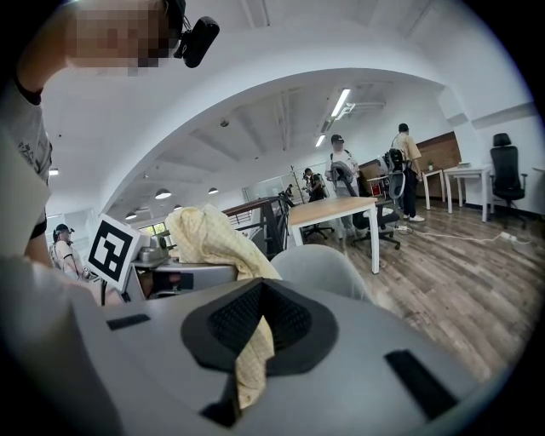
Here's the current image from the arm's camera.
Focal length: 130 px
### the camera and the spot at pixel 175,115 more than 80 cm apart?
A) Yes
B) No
A

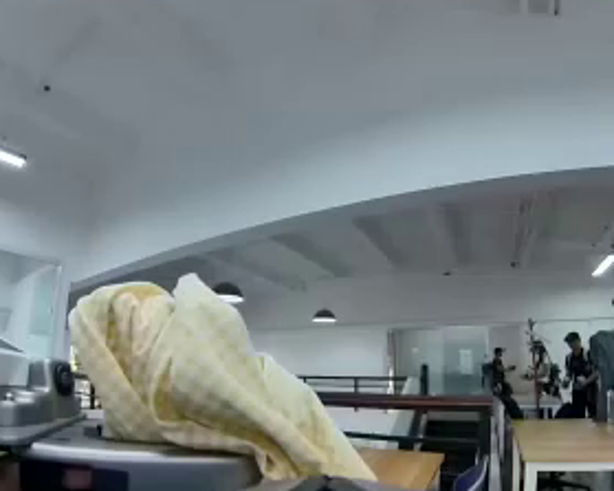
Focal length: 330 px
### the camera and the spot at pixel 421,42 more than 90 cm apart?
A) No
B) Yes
B

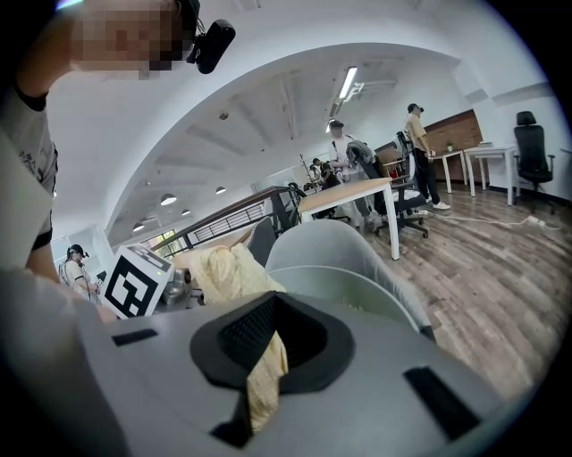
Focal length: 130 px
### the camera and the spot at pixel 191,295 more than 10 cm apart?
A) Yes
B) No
A

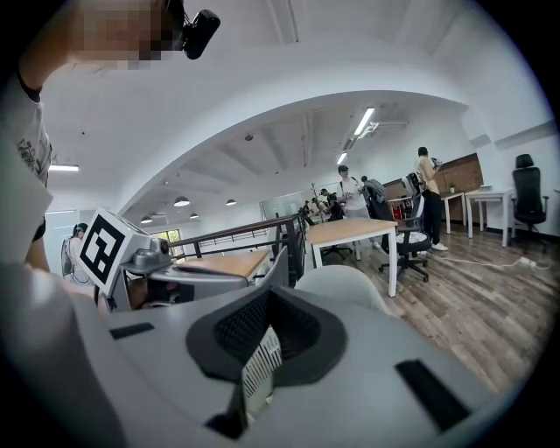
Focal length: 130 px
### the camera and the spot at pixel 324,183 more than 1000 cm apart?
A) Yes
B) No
B

